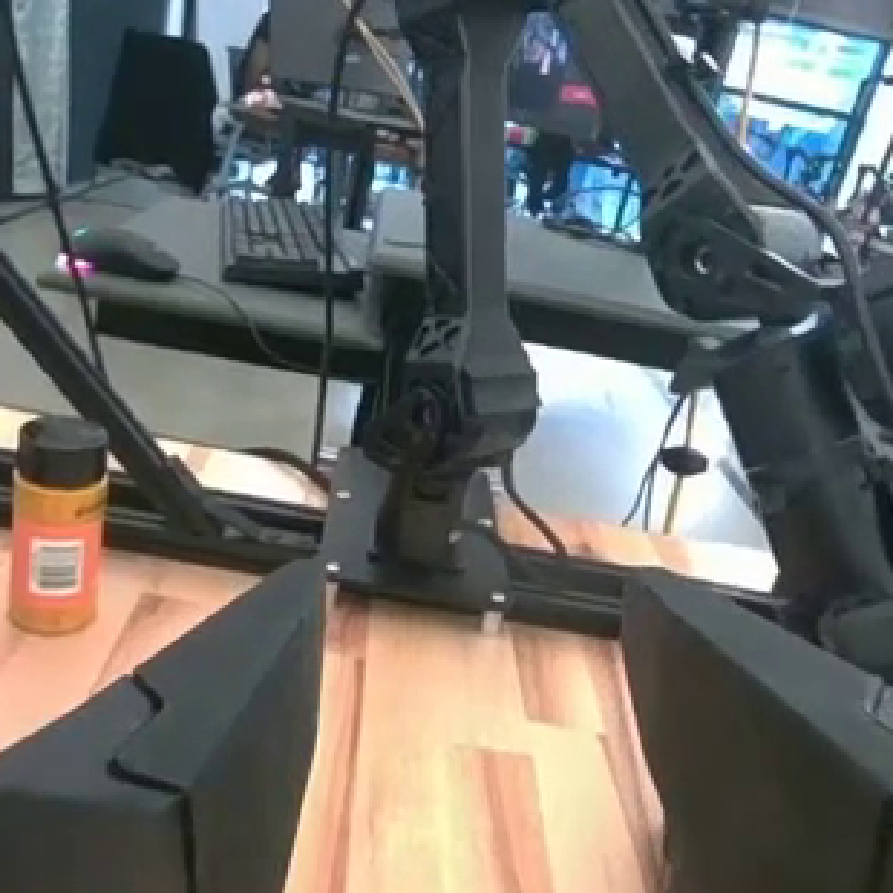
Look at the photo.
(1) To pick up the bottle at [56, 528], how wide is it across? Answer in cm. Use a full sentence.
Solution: A gripper closing on the bottle at [56, 528] needs an opening of about 4.6 centimeters.
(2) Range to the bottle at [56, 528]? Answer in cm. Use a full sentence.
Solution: Seen from the camera, the bottle at [56, 528] lies at a depth of 48.4 centimeters.
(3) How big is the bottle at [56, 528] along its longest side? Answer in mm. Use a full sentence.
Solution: At its longest, the bottle at [56, 528] measures roughly 116 millimeters.
